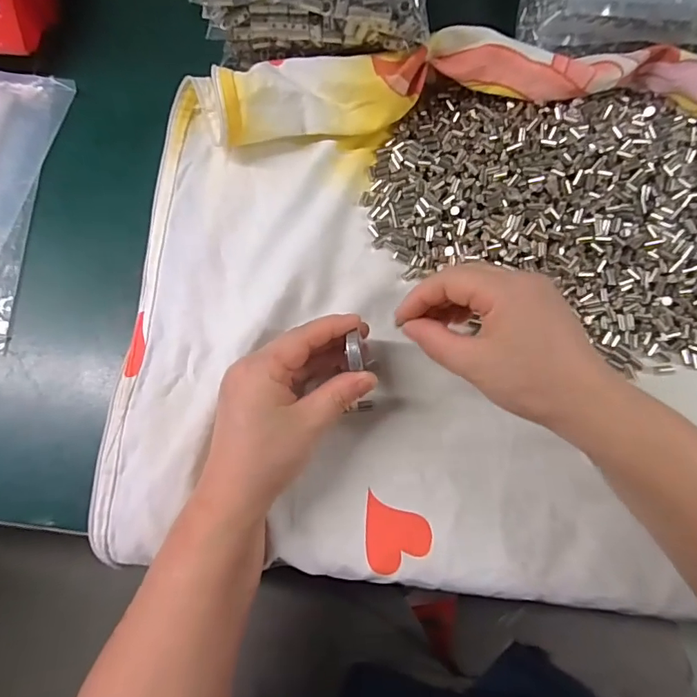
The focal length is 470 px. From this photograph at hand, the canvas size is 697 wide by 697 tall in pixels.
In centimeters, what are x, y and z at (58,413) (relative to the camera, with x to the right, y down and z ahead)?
(-20.4, 4.5, 31.5)

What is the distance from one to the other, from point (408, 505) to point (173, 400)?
169 mm

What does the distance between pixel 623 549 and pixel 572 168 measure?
25.3cm

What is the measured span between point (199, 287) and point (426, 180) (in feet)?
0.63

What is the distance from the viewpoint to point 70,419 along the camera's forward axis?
0.32 metres

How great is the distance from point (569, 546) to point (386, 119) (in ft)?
1.06

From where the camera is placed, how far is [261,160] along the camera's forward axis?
0.36m

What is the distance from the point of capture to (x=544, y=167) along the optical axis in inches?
13.66

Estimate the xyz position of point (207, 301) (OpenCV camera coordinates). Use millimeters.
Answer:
(-102, -34, 329)

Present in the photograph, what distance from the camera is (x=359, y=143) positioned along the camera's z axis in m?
0.38

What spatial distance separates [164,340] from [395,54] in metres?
0.27

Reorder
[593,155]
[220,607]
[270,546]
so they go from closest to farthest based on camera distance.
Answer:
[220,607] → [270,546] → [593,155]

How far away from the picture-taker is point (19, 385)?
31.8 centimetres

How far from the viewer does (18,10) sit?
337 millimetres

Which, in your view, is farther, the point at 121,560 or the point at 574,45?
the point at 574,45

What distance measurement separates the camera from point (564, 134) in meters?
0.35

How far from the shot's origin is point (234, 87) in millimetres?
320

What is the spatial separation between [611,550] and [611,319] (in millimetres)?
150

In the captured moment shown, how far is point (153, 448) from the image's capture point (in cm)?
30.1

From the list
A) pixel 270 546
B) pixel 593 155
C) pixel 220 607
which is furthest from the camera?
pixel 593 155

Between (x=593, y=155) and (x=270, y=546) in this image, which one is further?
(x=593, y=155)

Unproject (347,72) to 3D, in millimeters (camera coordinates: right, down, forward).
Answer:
(-2, -209, 344)

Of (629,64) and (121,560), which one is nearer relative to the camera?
(121,560)
